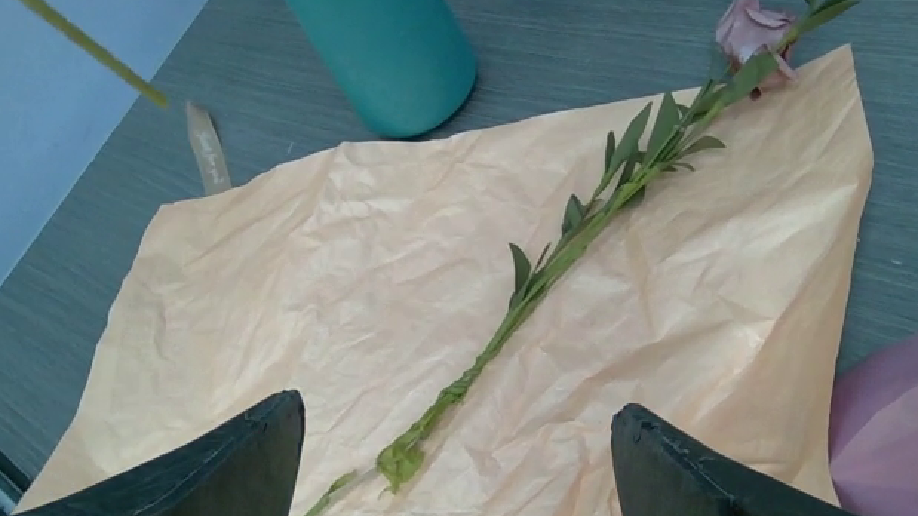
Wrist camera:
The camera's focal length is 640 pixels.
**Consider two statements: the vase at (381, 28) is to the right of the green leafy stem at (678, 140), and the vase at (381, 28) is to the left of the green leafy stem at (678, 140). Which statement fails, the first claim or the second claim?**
The first claim.

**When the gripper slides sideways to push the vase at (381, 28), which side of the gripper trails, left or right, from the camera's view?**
Right.

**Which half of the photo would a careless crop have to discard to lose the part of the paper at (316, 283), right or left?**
Left.

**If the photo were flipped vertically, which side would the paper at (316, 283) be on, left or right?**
Left.

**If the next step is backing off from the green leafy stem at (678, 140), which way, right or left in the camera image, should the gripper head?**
Left.

